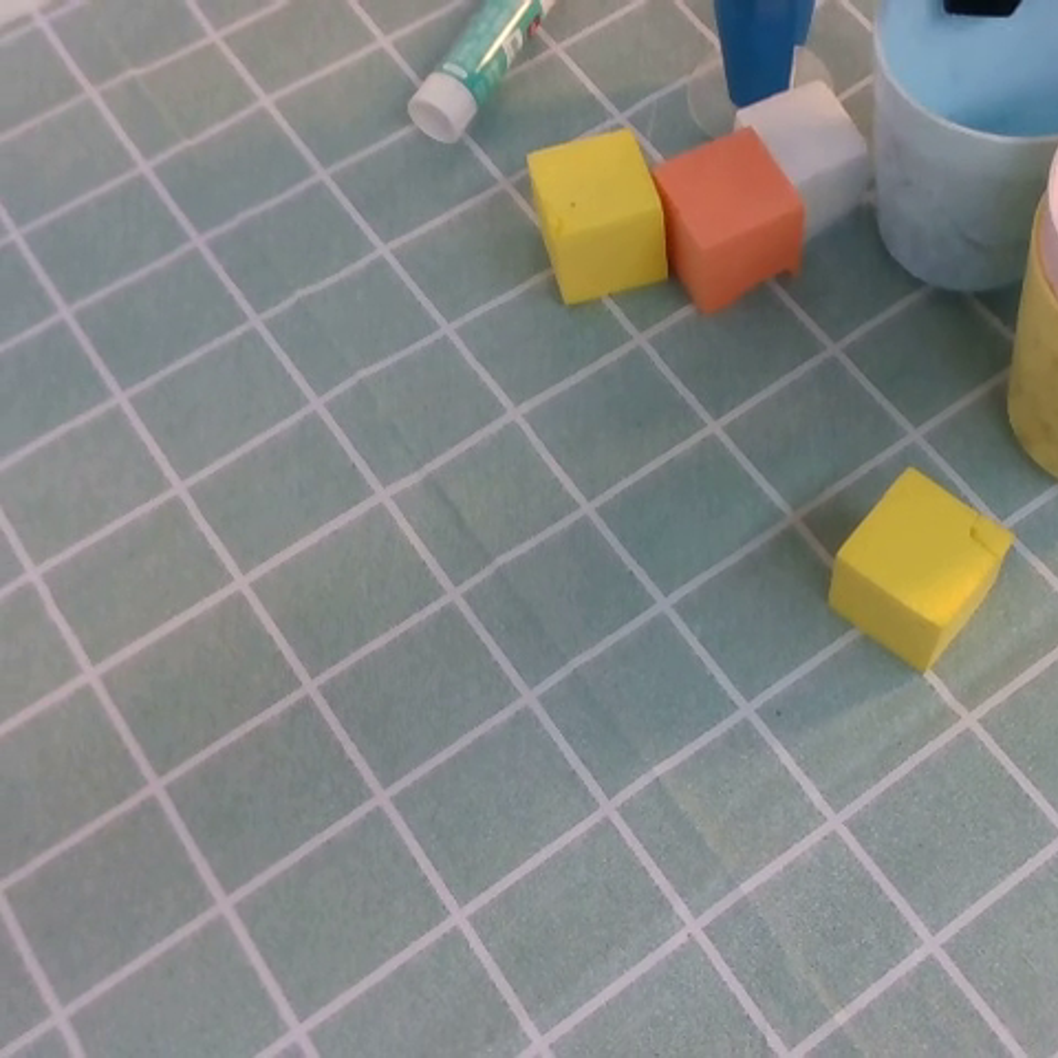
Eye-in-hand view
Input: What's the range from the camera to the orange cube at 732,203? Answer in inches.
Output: Roughly 16.2 in
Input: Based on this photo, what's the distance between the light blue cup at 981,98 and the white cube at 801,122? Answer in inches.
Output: Roughly 2.3 in
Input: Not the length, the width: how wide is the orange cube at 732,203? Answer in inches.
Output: Roughly 1.7 in
